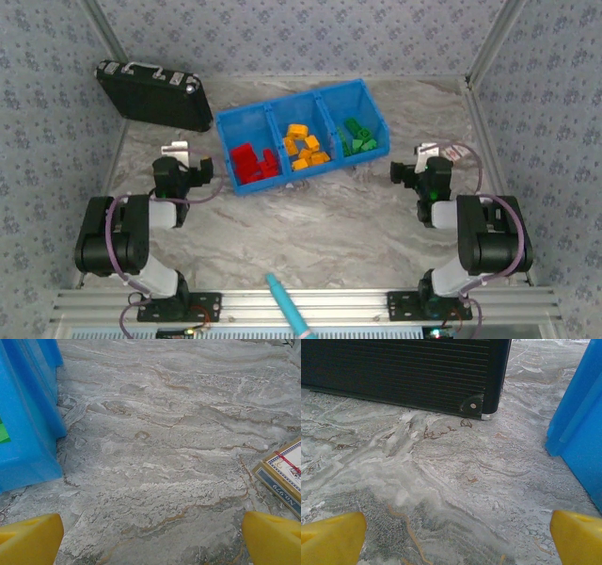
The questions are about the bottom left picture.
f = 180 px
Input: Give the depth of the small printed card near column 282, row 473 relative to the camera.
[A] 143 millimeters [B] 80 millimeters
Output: [A] 143 millimeters
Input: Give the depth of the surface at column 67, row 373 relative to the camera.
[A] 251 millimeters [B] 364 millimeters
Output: [A] 251 millimeters
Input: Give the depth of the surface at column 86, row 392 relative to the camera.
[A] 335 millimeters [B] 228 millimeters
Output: [B] 228 millimeters
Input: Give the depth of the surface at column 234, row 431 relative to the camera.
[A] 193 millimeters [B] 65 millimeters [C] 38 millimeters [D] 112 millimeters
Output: [A] 193 millimeters
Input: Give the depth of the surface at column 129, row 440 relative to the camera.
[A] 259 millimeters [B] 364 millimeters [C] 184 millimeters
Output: [C] 184 millimeters
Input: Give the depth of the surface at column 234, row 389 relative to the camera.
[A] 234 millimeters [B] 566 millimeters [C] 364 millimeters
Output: [A] 234 millimeters
